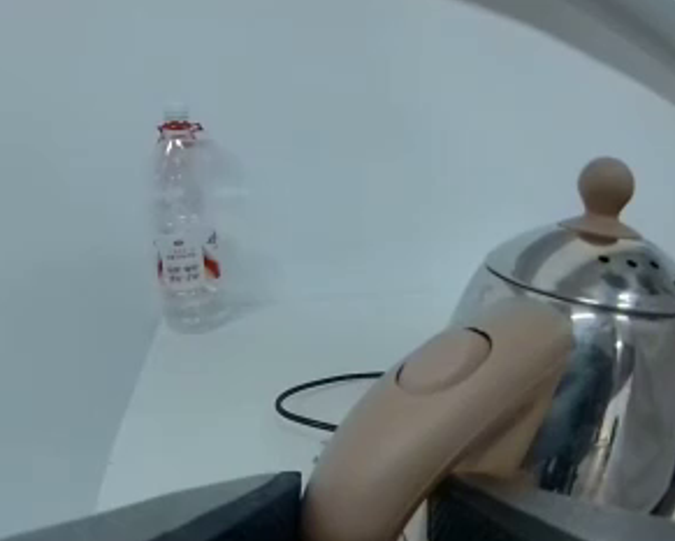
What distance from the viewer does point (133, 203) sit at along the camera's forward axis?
49.5cm

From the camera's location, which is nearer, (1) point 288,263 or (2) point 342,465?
(2) point 342,465

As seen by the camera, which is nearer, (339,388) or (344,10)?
(339,388)

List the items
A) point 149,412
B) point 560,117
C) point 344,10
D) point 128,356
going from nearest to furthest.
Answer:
point 149,412, point 344,10, point 128,356, point 560,117

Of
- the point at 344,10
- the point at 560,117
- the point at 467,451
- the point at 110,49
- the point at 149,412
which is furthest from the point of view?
the point at 560,117

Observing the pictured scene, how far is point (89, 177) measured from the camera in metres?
0.466

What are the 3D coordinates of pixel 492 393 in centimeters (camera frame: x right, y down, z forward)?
(4.0, 3.2, 8.2)

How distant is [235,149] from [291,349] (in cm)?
30.9

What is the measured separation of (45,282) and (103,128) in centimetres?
25.6

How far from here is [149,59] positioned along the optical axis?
17.52 inches

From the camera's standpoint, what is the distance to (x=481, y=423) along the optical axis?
0.080 meters

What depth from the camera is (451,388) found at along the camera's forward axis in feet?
0.275

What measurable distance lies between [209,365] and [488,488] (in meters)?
0.410

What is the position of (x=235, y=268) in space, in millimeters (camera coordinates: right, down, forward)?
(-168, -5, 571)

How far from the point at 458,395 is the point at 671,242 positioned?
1.386m

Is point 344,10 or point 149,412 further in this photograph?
point 344,10

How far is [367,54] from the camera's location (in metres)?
0.524

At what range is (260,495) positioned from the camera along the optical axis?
7.3 cm

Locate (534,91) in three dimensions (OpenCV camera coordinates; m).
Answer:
(0.389, -0.373, 0.616)

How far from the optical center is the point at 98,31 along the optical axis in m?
0.411

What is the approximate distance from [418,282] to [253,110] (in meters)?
0.421

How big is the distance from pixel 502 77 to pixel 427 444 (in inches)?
28.33

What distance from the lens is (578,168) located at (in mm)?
700
